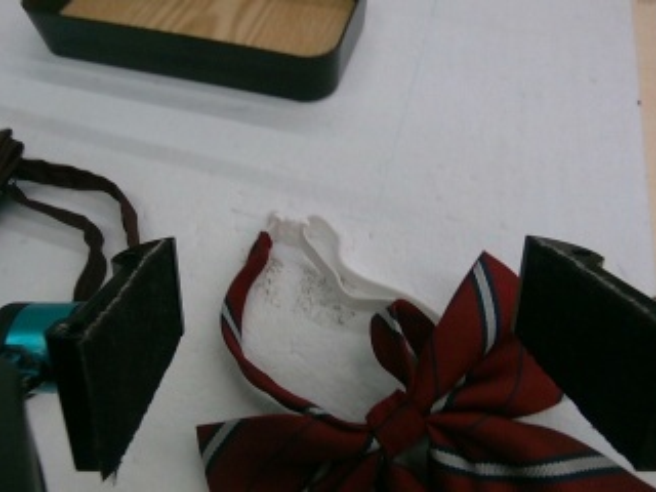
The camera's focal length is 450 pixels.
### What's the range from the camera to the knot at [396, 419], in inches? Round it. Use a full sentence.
The knot at [396, 419] sits 6 in from the camera.

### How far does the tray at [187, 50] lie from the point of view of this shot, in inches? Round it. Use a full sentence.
The camera is separated from the tray at [187, 50] by 10 in.

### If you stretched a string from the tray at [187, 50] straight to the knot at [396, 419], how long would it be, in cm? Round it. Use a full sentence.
The vector from the tray at [187, 50] to the knot at [396, 419] has a length of 22 cm.

